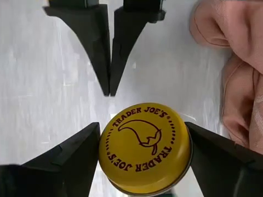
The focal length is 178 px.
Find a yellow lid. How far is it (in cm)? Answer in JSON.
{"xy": [145, 144], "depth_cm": 8.4}
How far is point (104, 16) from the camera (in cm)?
12.4
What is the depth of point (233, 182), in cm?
6.3
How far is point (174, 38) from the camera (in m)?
0.221
